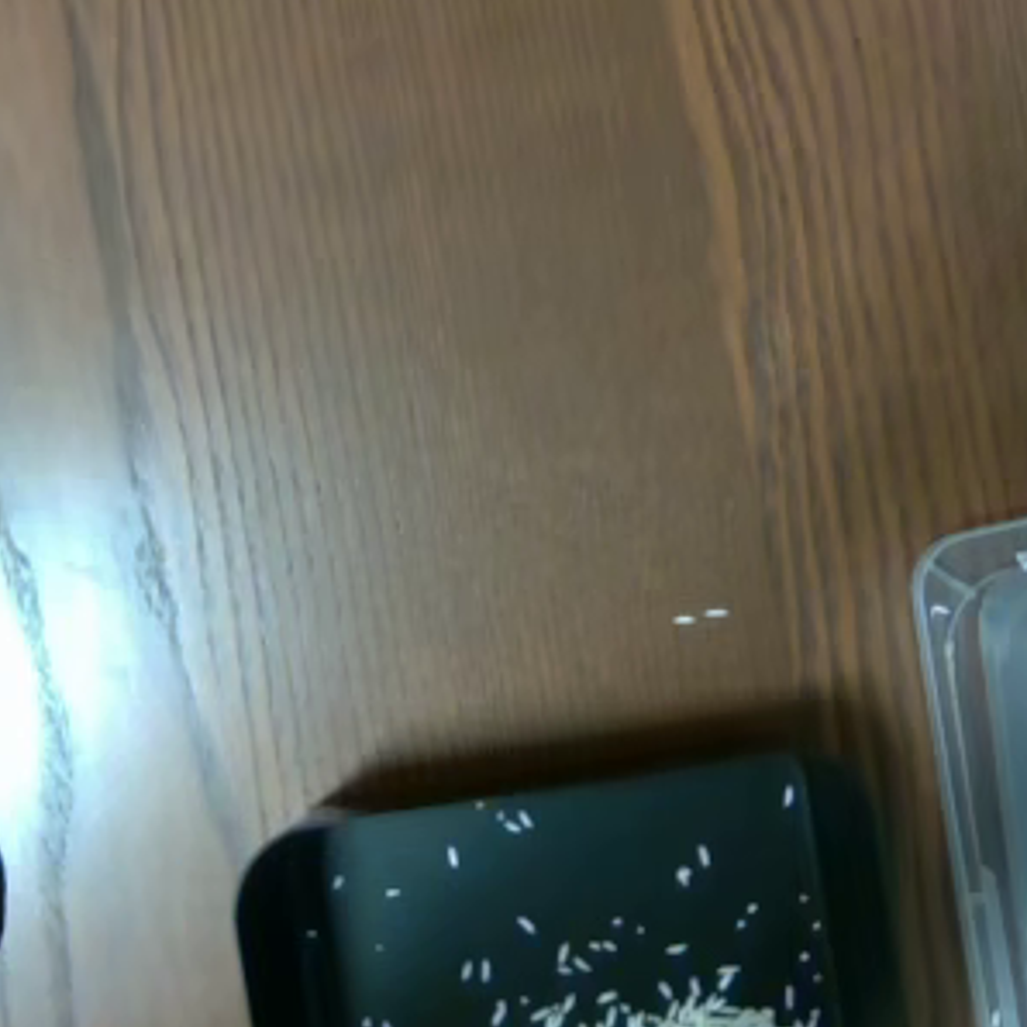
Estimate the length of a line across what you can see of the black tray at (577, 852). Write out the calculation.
True size: about 20.7 cm
Edge pixels: (239, 909), (880, 904)
Size in the image = sqrt((880 - 239)^2 + (909 - 904)^2) = 641 px
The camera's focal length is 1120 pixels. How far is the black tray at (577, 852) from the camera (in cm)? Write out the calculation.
Depth = focal length * true size / size in the image = 1120 * 20.7 / 641 = 36.2 cm
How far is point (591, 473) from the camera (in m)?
0.365
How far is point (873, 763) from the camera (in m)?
0.368
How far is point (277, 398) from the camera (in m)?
0.360
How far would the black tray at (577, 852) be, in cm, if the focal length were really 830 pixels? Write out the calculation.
Depth = focal length * true size / size in the image = 830 * 20.7 / 641 = 26.8 cm
